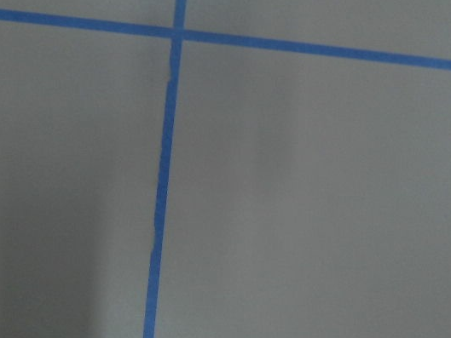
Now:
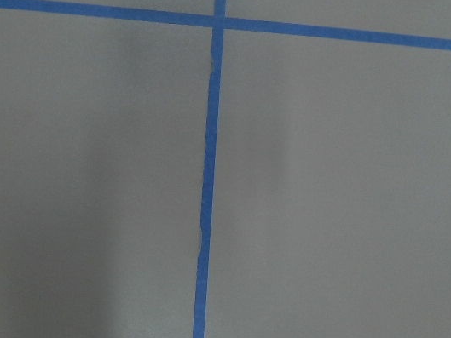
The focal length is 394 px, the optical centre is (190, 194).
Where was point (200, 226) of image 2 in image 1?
[154, 224]
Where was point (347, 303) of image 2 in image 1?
[293, 302]
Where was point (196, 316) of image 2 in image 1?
[148, 309]
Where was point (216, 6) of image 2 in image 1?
[176, 19]
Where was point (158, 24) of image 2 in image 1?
[120, 34]
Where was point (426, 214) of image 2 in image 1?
[372, 219]
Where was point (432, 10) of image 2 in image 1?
[383, 26]
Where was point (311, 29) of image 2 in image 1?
[265, 42]
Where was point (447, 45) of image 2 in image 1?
[396, 60]
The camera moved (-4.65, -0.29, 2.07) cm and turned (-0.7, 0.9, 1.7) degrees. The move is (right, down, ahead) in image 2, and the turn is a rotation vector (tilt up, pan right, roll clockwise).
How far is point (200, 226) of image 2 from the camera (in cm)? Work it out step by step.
Match in image 1: (154, 224)
Lens distortion: small
With the camera's turn undone = (154, 224) rotated by (0.7, -0.9, -1.7) degrees = (149, 220)
Disparity in x = 149 − 200 = -51 px
Pixels from centre = 149 − 190 = -41 px
Depth = (focal length × move right − pixels from centre × move ahead) / disparity = (394 × (-4.65) − (-41) × 2.07) / (-51) = (-1832.1 − (-84.87)) / (-51) = -1747.23 / (-51) = 34.3 cm
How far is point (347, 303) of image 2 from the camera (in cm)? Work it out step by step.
Match in image 1: (293, 302)
Lens distortion: small
With the camera's turn undone = (293, 302) rotated by (0.7, -0.9, -1.7) degrees = (289, 293)
Disparity in x = 289 − 347 = -58 px
Pixels from centre = 289 − 190 = 99 px
Depth = (focal length × move right − pixels from centre × move ahead) / disparity = (394 × (-4.65) − 99 × 2.07) / (-58) = (-1832.1 − 204.93) / (-58) = -2037.03 / (-58) = 35.1 cm
